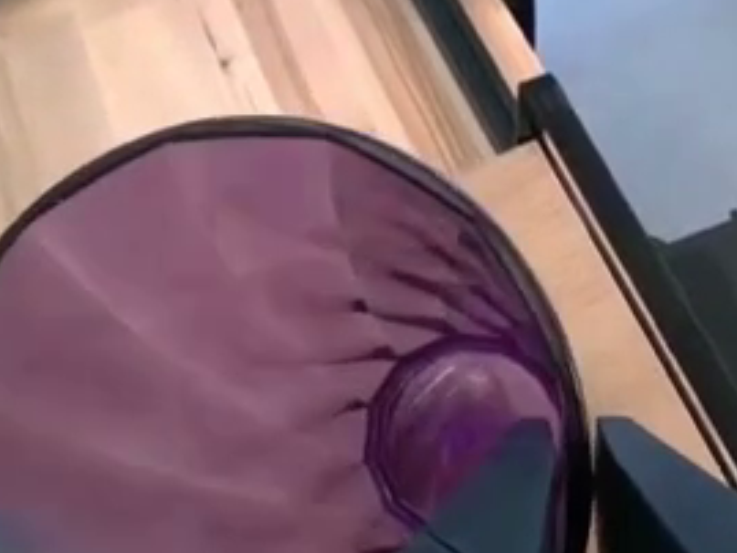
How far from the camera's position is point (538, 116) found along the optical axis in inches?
11.20

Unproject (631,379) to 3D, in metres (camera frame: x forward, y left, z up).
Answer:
(0.262, -0.081, -0.031)

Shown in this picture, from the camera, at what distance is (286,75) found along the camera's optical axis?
514 mm

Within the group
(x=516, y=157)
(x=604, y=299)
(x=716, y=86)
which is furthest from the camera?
(x=716, y=86)

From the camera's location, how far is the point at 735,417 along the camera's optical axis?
0.232 metres

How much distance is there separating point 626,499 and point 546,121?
0.701 feet

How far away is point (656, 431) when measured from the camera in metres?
0.255

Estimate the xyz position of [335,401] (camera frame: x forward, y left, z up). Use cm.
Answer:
(14.2, 0.5, -2.0)

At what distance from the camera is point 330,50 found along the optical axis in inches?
20.25

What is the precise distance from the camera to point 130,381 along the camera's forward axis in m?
0.142

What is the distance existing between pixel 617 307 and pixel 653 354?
1.9cm

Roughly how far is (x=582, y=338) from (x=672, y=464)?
7.42 inches

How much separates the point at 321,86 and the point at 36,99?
0.164 m

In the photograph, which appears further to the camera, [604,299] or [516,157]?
[516,157]

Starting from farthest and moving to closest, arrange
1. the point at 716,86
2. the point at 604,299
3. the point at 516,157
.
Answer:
the point at 716,86
the point at 516,157
the point at 604,299

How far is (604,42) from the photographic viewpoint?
58.08 inches

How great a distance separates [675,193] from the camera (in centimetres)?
133.9

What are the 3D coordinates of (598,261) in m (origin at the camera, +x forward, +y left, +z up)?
(0.278, -0.075, 0.005)

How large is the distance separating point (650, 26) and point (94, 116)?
3.891 feet

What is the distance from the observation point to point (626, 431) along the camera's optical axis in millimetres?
97

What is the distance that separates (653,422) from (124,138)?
0.360 m

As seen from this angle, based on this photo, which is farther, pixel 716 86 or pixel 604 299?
pixel 716 86
